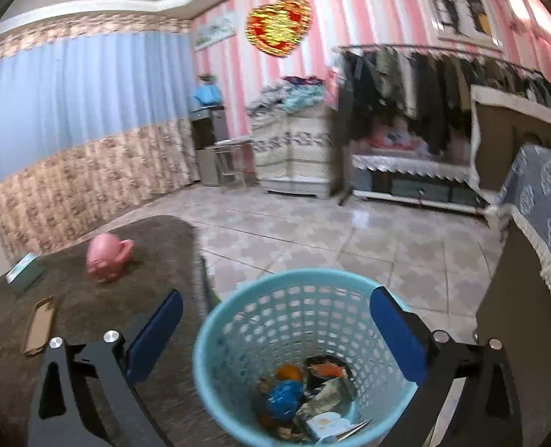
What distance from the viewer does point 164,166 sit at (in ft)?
8.730

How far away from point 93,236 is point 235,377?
246.6 cm

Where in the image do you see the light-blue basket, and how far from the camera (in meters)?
[237,293], 0.290 meters

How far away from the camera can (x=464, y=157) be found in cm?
146.3

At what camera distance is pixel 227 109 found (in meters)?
2.691

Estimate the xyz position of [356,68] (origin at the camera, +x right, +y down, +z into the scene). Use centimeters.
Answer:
(60.9, -116.9, 135.7)

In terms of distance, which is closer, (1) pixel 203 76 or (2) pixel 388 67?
(2) pixel 388 67

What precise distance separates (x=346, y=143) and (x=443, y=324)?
1.392 meters

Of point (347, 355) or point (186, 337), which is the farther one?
point (347, 355)

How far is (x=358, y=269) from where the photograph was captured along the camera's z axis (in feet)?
3.561

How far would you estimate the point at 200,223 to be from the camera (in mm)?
1830

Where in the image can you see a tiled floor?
(349, 245)

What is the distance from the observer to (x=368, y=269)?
3.531ft

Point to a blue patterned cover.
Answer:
(545, 208)

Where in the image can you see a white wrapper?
(326, 423)

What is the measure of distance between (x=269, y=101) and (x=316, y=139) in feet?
1.784

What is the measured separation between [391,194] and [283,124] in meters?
1.098

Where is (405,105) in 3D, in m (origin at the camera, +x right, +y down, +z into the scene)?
(0.936, -0.843, 1.293)

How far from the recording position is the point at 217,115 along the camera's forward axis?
2.597m

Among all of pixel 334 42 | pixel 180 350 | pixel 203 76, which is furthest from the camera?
pixel 203 76

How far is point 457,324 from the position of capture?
0.636 meters
